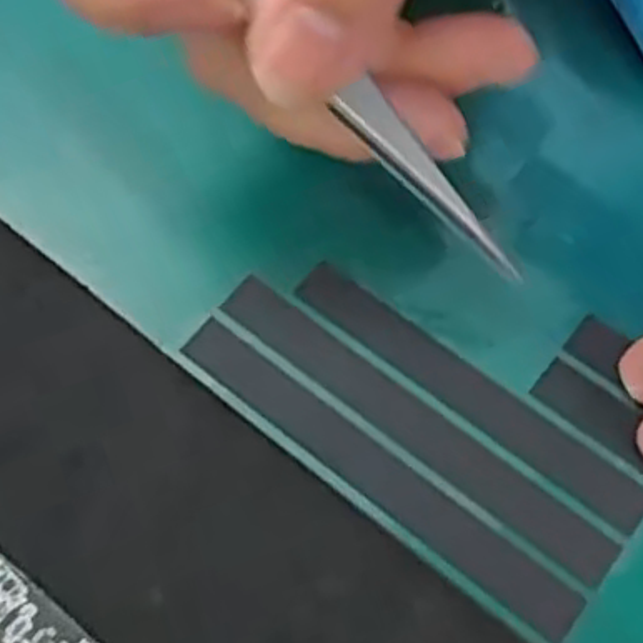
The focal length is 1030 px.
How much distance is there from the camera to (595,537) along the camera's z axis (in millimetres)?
194

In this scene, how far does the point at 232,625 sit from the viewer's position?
0.581 ft

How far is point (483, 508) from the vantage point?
196 mm

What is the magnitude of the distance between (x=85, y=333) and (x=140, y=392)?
0.056ft

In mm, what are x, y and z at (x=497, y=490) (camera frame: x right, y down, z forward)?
(34, 32, 198)

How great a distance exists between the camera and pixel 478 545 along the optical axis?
0.633ft

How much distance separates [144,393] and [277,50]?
0.240ft

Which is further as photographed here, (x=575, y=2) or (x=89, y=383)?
(x=575, y=2)

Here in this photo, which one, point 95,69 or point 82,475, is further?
point 95,69

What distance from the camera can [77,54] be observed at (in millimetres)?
742

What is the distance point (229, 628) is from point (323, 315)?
6.7cm

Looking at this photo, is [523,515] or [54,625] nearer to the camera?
[54,625]

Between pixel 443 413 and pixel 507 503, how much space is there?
21 mm

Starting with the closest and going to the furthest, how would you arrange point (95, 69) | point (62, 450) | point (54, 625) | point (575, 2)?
point (54, 625), point (62, 450), point (575, 2), point (95, 69)

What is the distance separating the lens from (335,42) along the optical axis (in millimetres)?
168

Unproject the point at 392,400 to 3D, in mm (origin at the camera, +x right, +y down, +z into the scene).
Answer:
(14, 16, 205)

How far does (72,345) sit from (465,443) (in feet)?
0.26

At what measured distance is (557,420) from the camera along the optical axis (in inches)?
8.02

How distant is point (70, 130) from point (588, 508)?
0.64m

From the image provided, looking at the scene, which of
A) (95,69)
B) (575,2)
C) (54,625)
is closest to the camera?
(54,625)

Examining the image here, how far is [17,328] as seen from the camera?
8.04 inches

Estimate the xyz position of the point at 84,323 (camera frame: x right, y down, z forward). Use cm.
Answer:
(-4.8, 0.0, 20.6)

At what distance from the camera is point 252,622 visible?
0.18 meters
